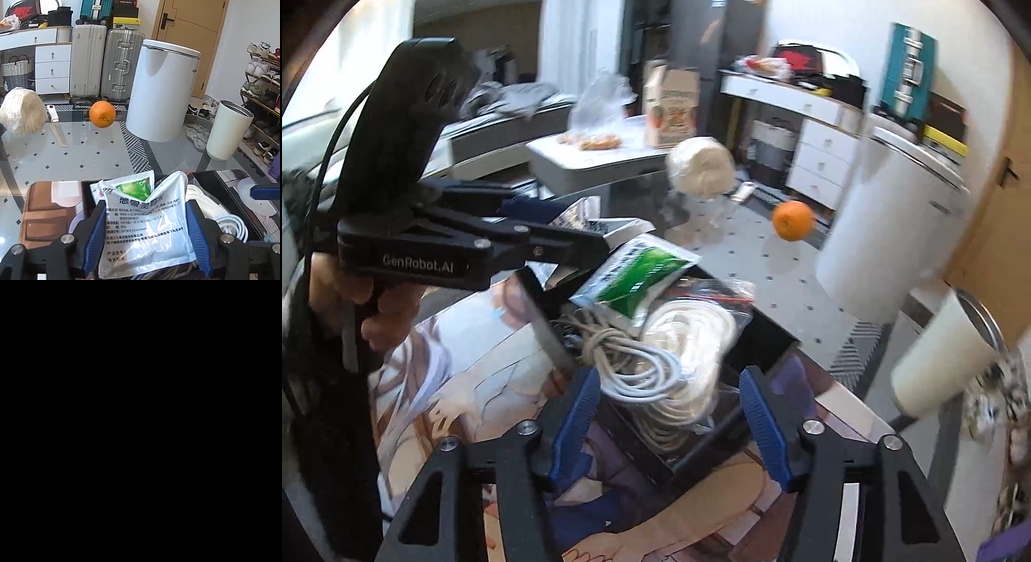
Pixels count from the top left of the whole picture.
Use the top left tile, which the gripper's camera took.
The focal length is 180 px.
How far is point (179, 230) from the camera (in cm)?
11.4
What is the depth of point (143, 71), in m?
0.35
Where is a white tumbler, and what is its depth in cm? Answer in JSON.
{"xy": [228, 129], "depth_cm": 34.8}
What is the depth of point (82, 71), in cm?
141.4
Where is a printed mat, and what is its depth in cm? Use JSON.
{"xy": [41, 220], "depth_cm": 19.8}
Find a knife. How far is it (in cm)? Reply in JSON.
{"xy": [57, 129], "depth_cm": 37.8}
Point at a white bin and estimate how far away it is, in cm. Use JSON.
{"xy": [164, 88], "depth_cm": 35.0}
